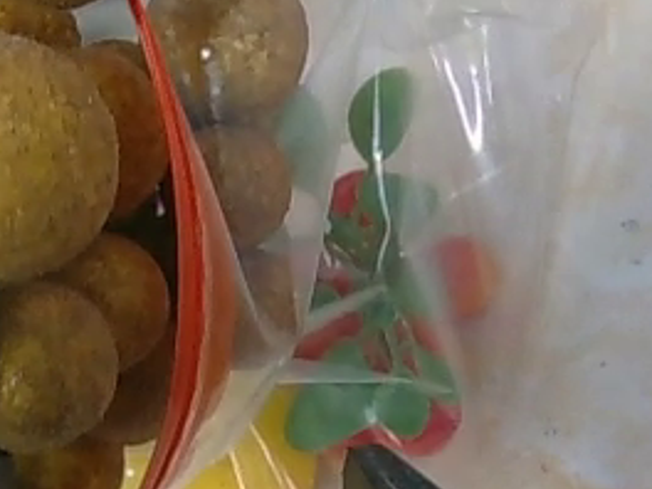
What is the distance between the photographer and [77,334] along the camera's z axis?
125mm

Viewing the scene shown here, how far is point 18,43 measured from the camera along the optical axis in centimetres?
11.4

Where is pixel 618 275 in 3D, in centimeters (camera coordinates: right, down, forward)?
(7.8, 0.9, 27.2)

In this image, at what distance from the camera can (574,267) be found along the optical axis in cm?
27.9

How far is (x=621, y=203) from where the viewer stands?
279 millimetres

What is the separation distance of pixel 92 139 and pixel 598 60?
217 millimetres

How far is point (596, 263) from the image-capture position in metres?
0.276

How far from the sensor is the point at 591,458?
257 mm

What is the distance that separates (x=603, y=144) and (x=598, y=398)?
0.074 m

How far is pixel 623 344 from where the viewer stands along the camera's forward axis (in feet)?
0.865

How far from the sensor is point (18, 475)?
140 millimetres

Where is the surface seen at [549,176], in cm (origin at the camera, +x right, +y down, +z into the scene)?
(6.4, -1.9, 29.2)

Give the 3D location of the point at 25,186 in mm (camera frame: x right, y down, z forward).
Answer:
(-34, -7, 108)

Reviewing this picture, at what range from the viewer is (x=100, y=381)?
0.127 m

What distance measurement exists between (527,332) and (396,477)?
0.508 ft

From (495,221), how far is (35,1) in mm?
181
